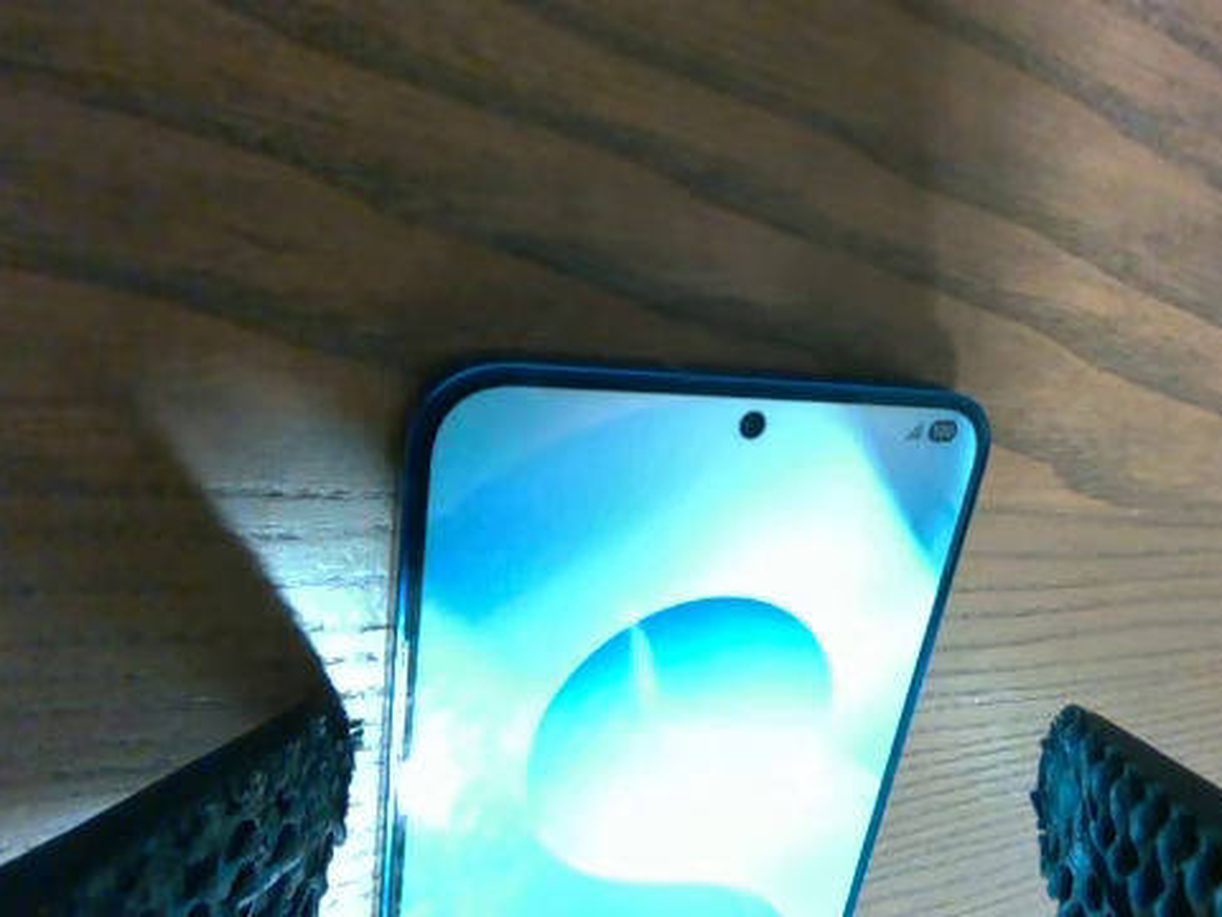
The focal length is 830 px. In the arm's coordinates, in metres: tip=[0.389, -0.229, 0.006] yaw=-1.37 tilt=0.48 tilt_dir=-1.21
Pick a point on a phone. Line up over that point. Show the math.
Phone: pixel (681, 531)
Going straight down, the gripper lands at: (645, 694)
Offset right in the image ~ 0.005 m
Offset up in the image ~ 0.023 m
Image right, in the arm's axes = (cos(yaw), sin(yaw)) = (cos(-1.37), sin(-1.37)) = (0.199, -0.980)
Image up, in the arm's axes = (-sin(yaw), cos(yaw)) = (0.980, 0.199)
Move = offset right * image right + offset up * image up = 0.005 * (0.199, -0.980) + 0.023 * (0.980, 0.199) = (0.024, 0.000) m
New position = tip + move = (0.389, -0.229) + (0.024, 0.000) = (0.413, -0.229) m
Length of the move = sqrt(0.024**2 + 0.000**2) = 0.024 m
Lined up already (within 0.02 m)? 0.024 >= 0.02, so no
